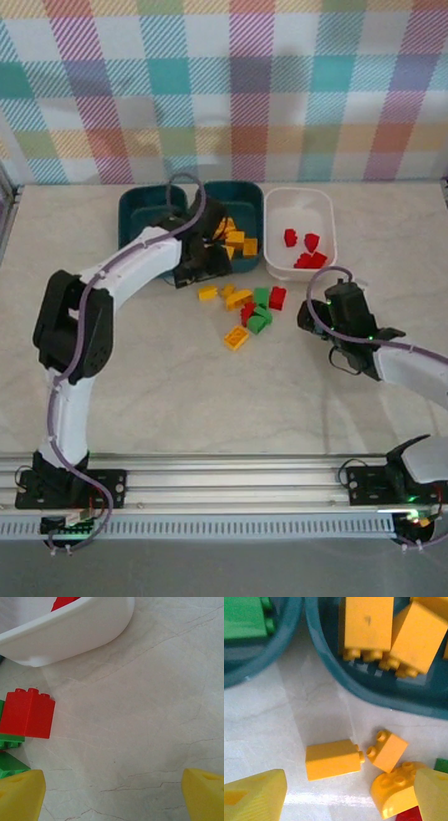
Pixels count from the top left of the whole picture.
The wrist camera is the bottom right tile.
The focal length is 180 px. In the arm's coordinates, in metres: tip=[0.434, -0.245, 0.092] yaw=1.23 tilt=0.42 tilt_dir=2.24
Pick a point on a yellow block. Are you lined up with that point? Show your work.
Yellow block: pixel (332, 758)
Going straight down, the gripper lands at: (336, 752)
Error right in the picture ~ -0.003 m
Error up in the picture ~ -0.002 m
Picture right, in the arm's axes = (cos(yaw), sin(yaw)) = (cos(1.23), sin(1.23)) = (0.334, 0.942)
Picture up, in the arm's axes = (-sin(yaw), cos(yaw)) = (-0.942, 0.334)
Move = error right * picture right + error up * picture up = -0.003 * (0.334, 0.942) + (-0.002) * (-0.942, 0.334) = (0.001, -0.003) m
New position = tip + move = (0.434, -0.245) + (0.001, -0.003) = (0.435, -0.248) m
Length of the move = sqrt(0.001**2 + (-0.003)**2) = 0.003 m
Lined up (within 0.02 m)? 0.003 < 0.02, so yes
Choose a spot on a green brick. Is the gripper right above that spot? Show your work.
Green brick: pixel (232, 618)
Going straight down, the gripper lands at: (336, 752)
Error right in the picture ~ -0.064 m
Error up in the picture ~ 0.092 m
Picture right, in the arm's axes = (cos(yaw), sin(yaw)) = (cos(1.23), sin(1.23)) = (0.334, 0.942)
Picture up, in the arm's axes = (-sin(yaw), cos(yaw)) = (-0.942, 0.334)
Move = error right * picture right + error up * picture up = -0.064 * (0.334, 0.942) + 0.092 * (-0.942, 0.334) = (-0.108, -0.030) m
New position = tip + move = (0.434, -0.245) + (-0.108, -0.030) = (0.326, -0.275) m
Length of the move = sqrt((-0.108)**2 + (-0.030)**2) = 0.112 m
Lined up (within 0.02 m)? 0.112 >= 0.02, so no
